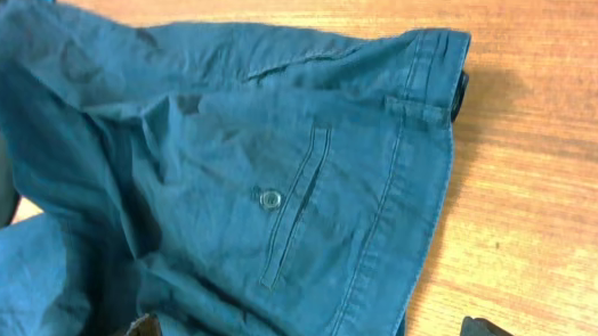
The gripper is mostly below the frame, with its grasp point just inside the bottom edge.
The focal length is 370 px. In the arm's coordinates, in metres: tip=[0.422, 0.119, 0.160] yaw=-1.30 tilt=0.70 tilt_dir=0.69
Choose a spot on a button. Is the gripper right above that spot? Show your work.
Button: at (271, 198)
Where the gripper would land: (396, 299)
Offset right in the picture ≈ -0.087 m
Offset up in the picture ≈ 0.069 m
Picture right, in the arm's axes = (cos(yaw), sin(yaw)) = (cos(-1.30), sin(-1.30)) = (0.267, -0.964)
Picture up, in the arm's axes = (-sin(yaw), cos(yaw)) = (0.964, 0.267)
Move = offset right × picture right + offset up × picture up = -0.087 × (0.267, -0.964) + 0.069 × (0.964, 0.267) = (0.043, 0.102) m
Target = tip + move = (0.422, 0.119) + (0.043, 0.102) = (0.465, 0.221) m
Distance to move = √(0.043² + 0.102²) = 0.111 m
Lined up (within 0.02 m)? 0.111 ≥ 0.02, so no
